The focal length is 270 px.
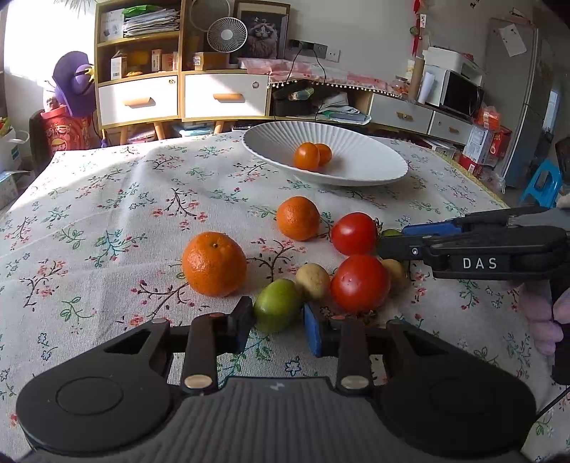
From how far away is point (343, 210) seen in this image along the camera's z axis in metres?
0.256

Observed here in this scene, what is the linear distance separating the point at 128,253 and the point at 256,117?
1044 mm

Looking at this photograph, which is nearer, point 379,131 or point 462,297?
point 462,297

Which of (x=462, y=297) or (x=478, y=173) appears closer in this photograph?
(x=462, y=297)

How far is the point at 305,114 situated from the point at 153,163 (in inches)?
38.76

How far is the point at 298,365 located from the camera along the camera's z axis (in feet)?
0.444

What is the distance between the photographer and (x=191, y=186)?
0.264 m

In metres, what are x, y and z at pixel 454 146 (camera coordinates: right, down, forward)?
(1.198, -0.659, 1.416)

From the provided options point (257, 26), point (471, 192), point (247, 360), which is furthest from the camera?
point (257, 26)

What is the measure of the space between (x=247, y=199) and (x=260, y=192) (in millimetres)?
16

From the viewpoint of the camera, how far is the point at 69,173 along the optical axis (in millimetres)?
279

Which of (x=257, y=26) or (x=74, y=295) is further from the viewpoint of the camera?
(x=257, y=26)

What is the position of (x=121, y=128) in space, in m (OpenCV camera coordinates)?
(-0.674, -0.503, 0.930)

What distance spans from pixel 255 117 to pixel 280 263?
1040 mm

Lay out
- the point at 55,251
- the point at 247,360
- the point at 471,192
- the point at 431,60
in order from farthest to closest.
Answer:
1. the point at 431,60
2. the point at 471,192
3. the point at 55,251
4. the point at 247,360

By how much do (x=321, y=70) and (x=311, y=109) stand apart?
0.666 ft

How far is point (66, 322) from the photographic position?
12.9 cm

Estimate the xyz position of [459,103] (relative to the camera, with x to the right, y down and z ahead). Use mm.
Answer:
(1120, -866, 1174)

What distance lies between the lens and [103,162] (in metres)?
0.307

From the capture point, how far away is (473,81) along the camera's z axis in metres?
1.103

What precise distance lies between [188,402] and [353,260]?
132mm

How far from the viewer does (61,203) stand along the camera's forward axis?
225 mm

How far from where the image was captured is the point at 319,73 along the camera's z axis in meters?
1.007
